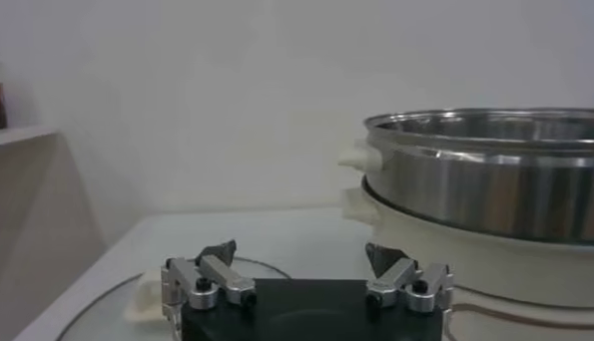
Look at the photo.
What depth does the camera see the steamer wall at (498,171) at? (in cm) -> 24.9 cm.
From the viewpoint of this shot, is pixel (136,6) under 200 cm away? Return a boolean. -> True
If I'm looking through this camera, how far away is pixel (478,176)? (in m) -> 0.257 m.
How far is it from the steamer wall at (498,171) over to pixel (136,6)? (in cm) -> 67.9 cm.
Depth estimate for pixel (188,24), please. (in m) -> 0.636 m.
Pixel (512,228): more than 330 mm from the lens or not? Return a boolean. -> False
